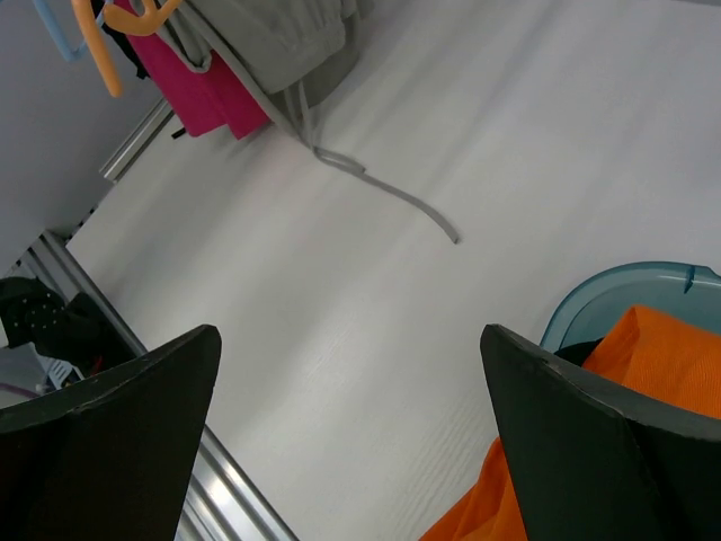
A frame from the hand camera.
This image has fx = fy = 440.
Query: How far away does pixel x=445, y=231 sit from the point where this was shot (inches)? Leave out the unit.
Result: 19.3
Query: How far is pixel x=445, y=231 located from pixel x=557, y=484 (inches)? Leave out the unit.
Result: 16.1
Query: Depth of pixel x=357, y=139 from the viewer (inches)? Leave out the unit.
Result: 23.4
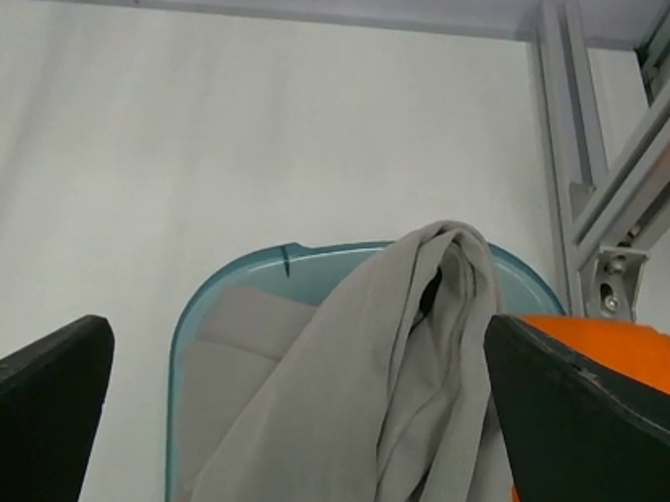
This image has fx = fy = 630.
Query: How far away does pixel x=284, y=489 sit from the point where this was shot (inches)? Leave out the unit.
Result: 10.3
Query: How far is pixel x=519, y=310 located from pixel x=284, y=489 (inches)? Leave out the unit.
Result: 8.6
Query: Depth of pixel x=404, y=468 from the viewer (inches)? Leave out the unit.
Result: 10.1
